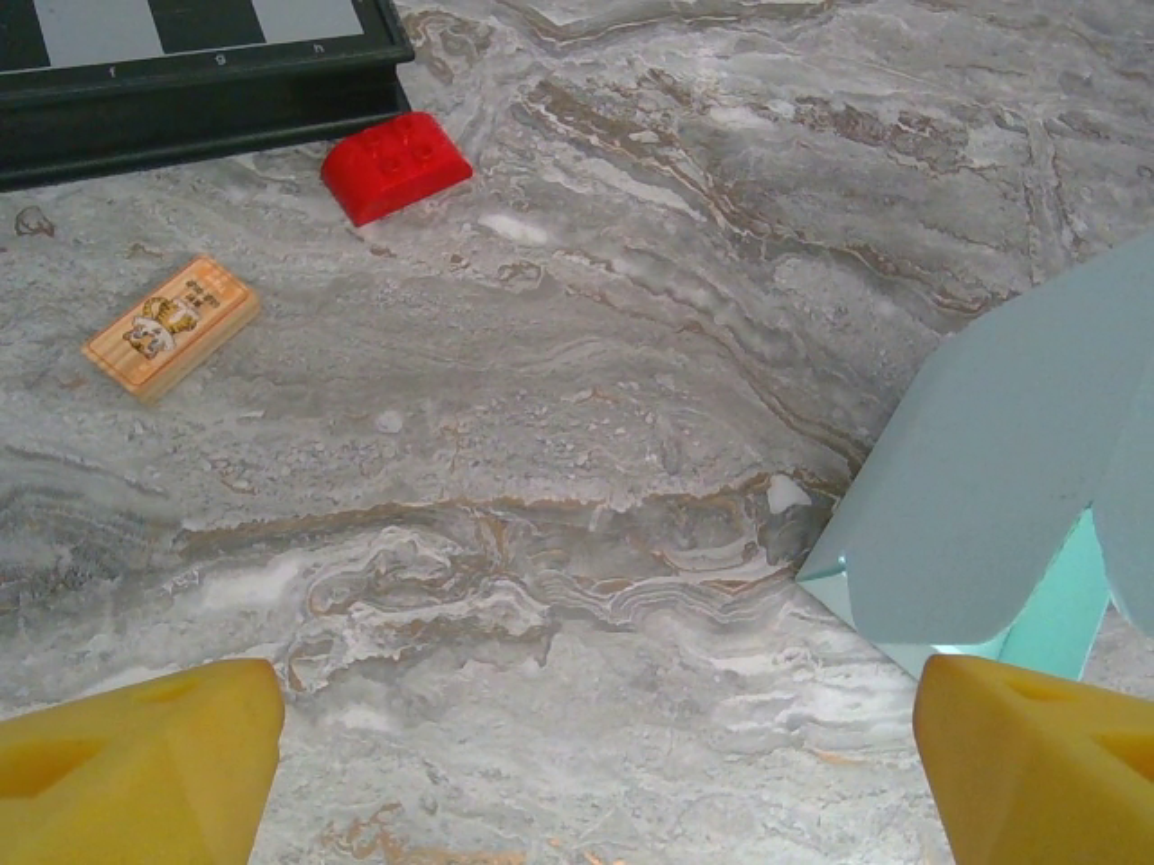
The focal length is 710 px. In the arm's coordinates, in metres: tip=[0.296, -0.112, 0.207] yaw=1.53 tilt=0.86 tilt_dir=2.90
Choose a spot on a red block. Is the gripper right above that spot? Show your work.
Red block: at (402, 161)
Going straight down, the gripper lands at: (480, 716)
Offset right in the picture ≈ -0.052 m
Offset up in the picture ≈ 0.233 m
Picture right, in the arm's axes = (cos(yaw), sin(yaw)) = (cos(1.53), sin(1.53)) = (0.041, 0.999)
Picture up, in the arm's axes = (-sin(yaw), cos(yaw)) = (-0.999, 0.041)
Move = offset right · picture right + offset up · picture up = -0.052 · (0.041, 0.999) + 0.233 · (-0.999, 0.041) = (-0.235, -0.042) m
Target = tip + move = (0.296, -0.112) + (-0.235, -0.042) = (0.061, -0.154) m
Length of the move = √((-0.235)² + (-0.042)²) = 0.239 m
Lined up (within 0.02 m)? 0.239 ≥ 0.02, so no
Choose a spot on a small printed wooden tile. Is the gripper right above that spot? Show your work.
Small printed wooden tile: at (199, 310)
Going straight down, the gripper lands at: (480, 716)
Offset right in the picture ≈ -0.122 m
Offset up in the picture ≈ 0.148 m
Picture right, in the arm's axes = (cos(yaw), sin(yaw)) = (cos(1.53), sin(1.53)) = (0.041, 0.999)
Picture up, in the arm's axes = (-sin(yaw), cos(yaw)) = (-0.999, 0.041)
Move = offset right · picture right + offset up · picture up = -0.122 · (0.041, 0.999) + 0.148 · (-0.999, 0.041) = (-0.153, -0.116) m
Target = tip + move = (0.296, -0.112) + (-0.153, -0.116) = (0.143, -0.228) m
Length of the move = √((-0.153)² + (-0.116)²) = 0.192 m
Lined up (within 0.02 m)? 0.192 ≥ 0.02, so no
